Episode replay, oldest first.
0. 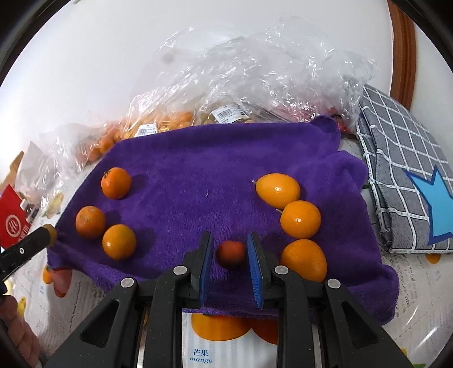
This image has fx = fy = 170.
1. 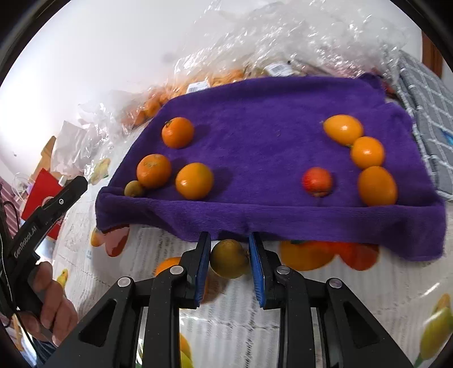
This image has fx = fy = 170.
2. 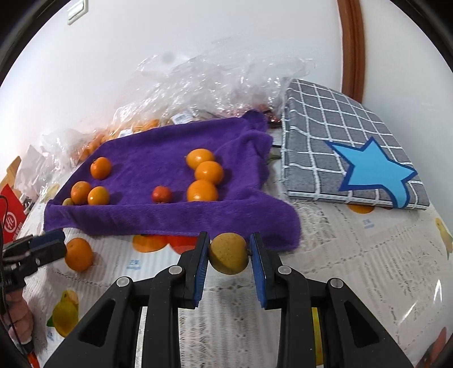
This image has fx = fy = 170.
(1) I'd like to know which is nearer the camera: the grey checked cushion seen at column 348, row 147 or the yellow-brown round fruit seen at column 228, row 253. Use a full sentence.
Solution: Of the yellow-brown round fruit seen at column 228, row 253 and the grey checked cushion seen at column 348, row 147, the one nearer the lens is the yellow-brown round fruit.
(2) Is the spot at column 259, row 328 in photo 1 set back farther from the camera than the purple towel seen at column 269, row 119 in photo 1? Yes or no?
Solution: No.
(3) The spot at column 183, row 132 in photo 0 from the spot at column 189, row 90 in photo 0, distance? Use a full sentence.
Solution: Measured in 3D, the distance from the spot at column 183, row 132 in photo 0 to the spot at column 189, row 90 in photo 0 is 12.1 centimetres.
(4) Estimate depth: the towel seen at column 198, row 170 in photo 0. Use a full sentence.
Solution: The distance between the lens and the towel seen at column 198, row 170 in photo 0 is 21.4 centimetres.
